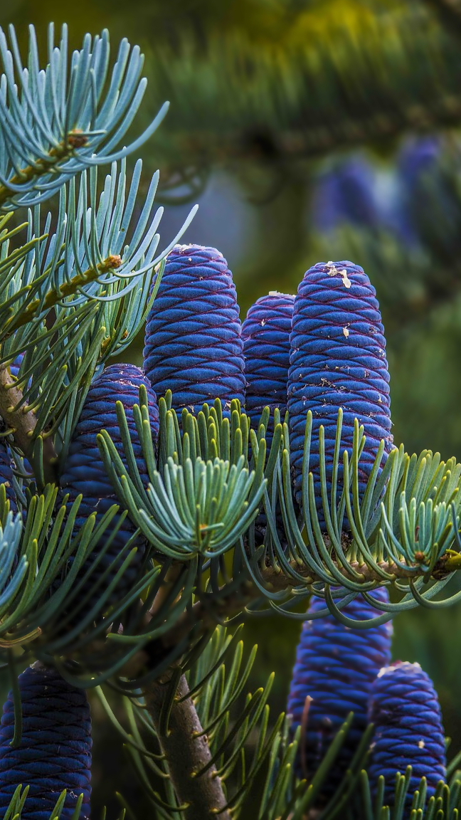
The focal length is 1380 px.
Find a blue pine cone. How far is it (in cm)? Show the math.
Position in the image: (337, 369)
Opposite edges: (322, 522), (337, 263)
Size in the image = √((337 - 322)² + (522 - 263)²) = 259 px
Actual size ≈ 10.0 cm
Depth = focal length · actual size / size in the image = 1380 · 10.0 / 259 = 53.3 cm
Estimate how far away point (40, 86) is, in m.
0.45
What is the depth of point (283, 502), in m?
0.52
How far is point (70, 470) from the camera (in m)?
0.50
